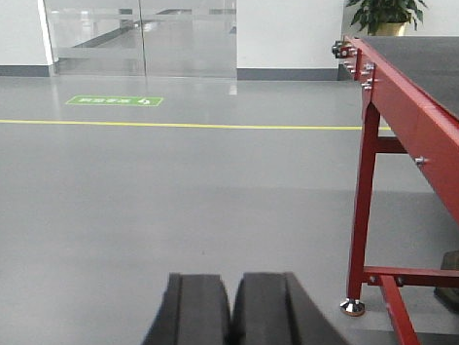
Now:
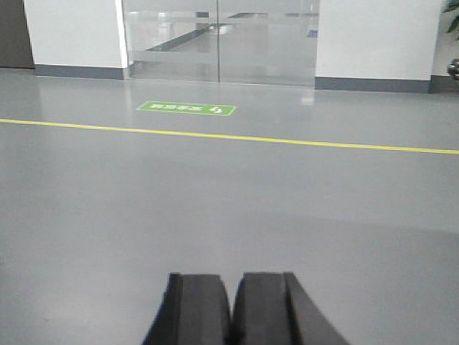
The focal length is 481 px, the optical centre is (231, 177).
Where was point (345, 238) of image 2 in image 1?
[262, 201]
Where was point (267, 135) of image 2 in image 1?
[193, 122]
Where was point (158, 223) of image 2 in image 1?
[94, 201]
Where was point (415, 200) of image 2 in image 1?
[322, 168]
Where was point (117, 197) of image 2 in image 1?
[51, 182]
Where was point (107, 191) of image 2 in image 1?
[41, 177]
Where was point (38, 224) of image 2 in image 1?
out of view
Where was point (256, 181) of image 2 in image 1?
[183, 161]
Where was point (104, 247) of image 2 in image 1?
[43, 224]
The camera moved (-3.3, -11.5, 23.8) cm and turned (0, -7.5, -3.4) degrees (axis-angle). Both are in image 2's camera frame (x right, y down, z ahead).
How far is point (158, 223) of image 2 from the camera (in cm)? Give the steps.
Match in image 1: (94, 201)
Lens distortion: small
Corrected for the turn = (94, 201) rotated by (0, 7.5, 3.4) degrees = (159, 194)
Parallax in y = 194 − 223 = -29 px
Pixels from centre = 194 − 177 = 17 px
Depth = (focal length × move down − pixels from centre × move ahead) ÷ parallax = (481 × (-11.5) − 17 × 23.8) ÷ (-29) = (-5531.5 − 404.6) ÷ (-29) = -5936.1 ÷ (-29) = 204.7 cm
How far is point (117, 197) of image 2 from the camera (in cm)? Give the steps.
Match in image 1: (51, 182)
Lens distortion: small
Corrected for the turn = (51, 182) rotated by (0, 7.5, 3.4) degrees = (120, 173)
Parallax in y = 173 − 197 = -24 px
Pixels from centre = 173 − 177 = -4 px
Depth = (focal length × move down − pixels from centre × move ahead) ÷ parallax = (481 × (-11.5) − (-4) × 23.8) ÷ (-24) = (-5531.5 − (-95.2)) ÷ (-24) = -5436.3 ÷ (-24) = 226.5 cm
